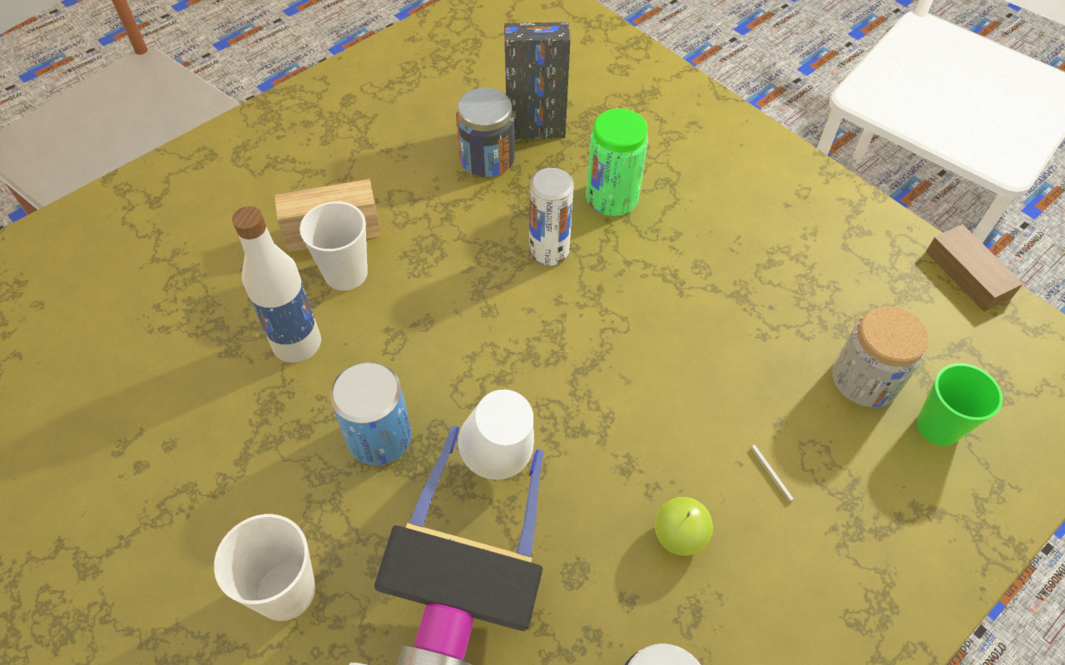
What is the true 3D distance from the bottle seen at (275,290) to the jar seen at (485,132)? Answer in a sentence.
The vector from the bottle seen at (275,290) to the jar seen at (485,132) has a length of 14.8 inches.

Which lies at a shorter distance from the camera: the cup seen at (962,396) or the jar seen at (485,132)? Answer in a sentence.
Measured from the camera, the closer of the cup seen at (962,396) and the jar seen at (485,132) is the cup.

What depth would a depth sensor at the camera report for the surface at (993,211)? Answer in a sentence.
The camera is separated from the surface at (993,211) by 70.8 inches.

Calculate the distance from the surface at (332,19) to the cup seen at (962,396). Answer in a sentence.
The direct distance between the surface at (332,19) and the cup seen at (962,396) works out to 91.0 inches.

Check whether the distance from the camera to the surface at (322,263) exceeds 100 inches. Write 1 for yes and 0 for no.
0

